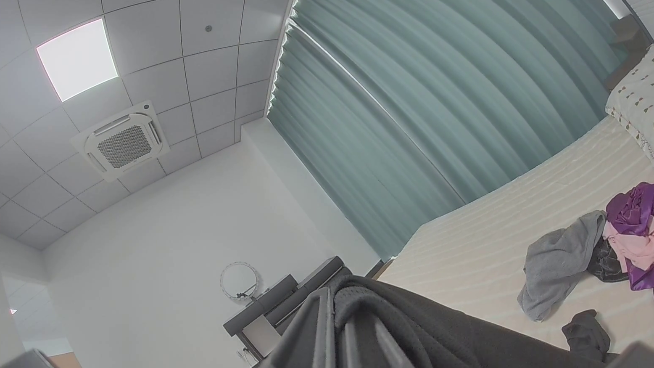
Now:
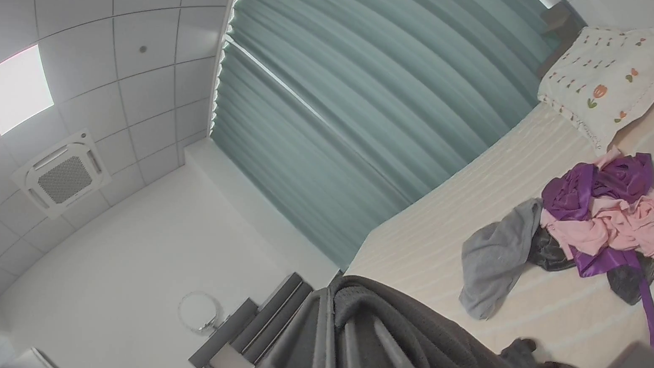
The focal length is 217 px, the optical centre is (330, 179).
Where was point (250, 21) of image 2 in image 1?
[315, 6]
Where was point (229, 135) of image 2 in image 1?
[286, 116]
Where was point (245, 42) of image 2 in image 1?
[309, 26]
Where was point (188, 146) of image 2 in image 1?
[245, 124]
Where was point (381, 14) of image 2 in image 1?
[452, 6]
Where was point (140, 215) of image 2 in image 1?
[194, 186]
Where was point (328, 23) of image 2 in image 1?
[396, 12]
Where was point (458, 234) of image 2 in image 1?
[518, 238]
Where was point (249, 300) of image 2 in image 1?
[289, 277]
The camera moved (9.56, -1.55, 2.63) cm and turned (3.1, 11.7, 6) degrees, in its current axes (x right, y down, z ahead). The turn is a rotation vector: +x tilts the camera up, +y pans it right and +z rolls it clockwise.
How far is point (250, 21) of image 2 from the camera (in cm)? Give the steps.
Same point in image 1: (315, 6)
Lens distortion: too large to triangulate
Depth: about 176.6 cm
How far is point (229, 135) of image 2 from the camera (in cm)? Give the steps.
Same point in image 1: (286, 116)
Lens distortion: small
Corrected for the turn = (286, 116) rotated by (-3.1, -11.7, -6) degrees = (232, 132)
Disparity in x = 232 - 229 = 3 px, too small to triangulate
Depth: about 283.6 cm
